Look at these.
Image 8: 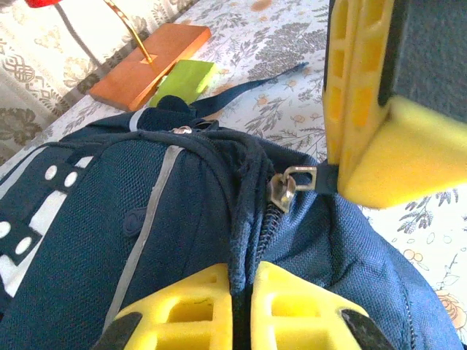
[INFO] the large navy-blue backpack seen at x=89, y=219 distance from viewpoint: 0.155 m
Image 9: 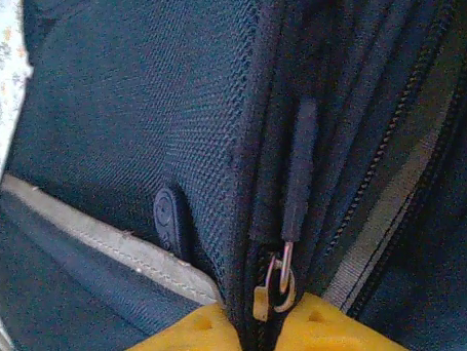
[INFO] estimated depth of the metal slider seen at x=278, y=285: 0.086 m
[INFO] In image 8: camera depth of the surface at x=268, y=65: 0.419 m
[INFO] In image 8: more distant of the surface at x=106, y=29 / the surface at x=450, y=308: The surface at x=106, y=29
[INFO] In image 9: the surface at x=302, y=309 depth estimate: 0.084 m
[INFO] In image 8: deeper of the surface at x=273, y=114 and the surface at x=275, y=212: The surface at x=273, y=114
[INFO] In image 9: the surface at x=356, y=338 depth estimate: 0.070 m
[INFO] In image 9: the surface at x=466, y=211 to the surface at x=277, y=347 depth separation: 0.053 m
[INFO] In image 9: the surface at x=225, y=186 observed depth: 0.091 m
